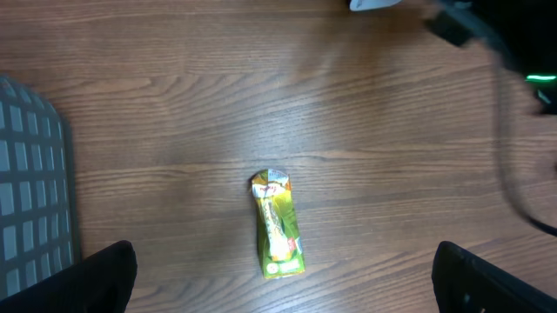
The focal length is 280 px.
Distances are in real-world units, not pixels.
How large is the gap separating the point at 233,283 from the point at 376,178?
25.7 centimetres

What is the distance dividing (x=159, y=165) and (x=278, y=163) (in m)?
0.163

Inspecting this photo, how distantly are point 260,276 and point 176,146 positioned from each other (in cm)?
21.8

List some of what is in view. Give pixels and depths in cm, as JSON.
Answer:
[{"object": "packet", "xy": [278, 227], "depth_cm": 35.6}]

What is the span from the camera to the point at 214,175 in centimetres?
39.5

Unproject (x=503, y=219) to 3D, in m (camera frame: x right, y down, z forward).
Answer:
(0.364, 0.101, 0.455)

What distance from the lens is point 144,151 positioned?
0.383m

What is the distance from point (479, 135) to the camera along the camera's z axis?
0.454 meters

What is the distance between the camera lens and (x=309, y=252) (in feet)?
1.345

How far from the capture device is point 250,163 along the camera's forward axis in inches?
15.82

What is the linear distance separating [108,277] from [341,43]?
0.428 m

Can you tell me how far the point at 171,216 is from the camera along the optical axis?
385 millimetres

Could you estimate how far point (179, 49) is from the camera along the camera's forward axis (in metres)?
0.394

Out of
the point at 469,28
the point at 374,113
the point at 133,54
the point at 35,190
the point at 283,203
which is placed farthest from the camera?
the point at 374,113

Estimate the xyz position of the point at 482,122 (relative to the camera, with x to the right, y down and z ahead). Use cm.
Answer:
(33.0, -5.7, 45.6)

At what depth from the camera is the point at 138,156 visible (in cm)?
38.2

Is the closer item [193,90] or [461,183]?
[193,90]

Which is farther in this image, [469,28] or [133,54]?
[133,54]
